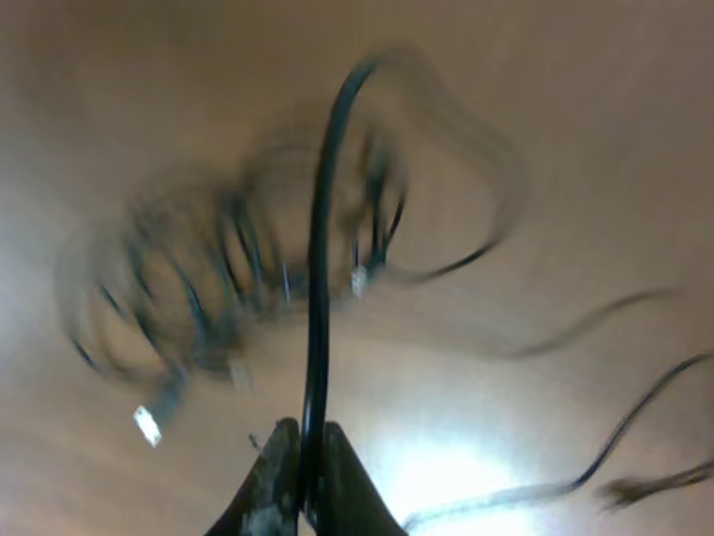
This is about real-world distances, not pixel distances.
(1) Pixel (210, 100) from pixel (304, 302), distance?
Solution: 14.7 centimeters.
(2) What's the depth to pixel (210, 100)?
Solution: 30.5 centimeters.
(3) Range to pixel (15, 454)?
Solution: 33.1 centimeters.
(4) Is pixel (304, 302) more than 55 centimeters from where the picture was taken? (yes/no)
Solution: No.
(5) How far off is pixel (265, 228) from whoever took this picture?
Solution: 31.9 centimeters.
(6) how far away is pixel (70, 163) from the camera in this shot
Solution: 30.5 centimeters.
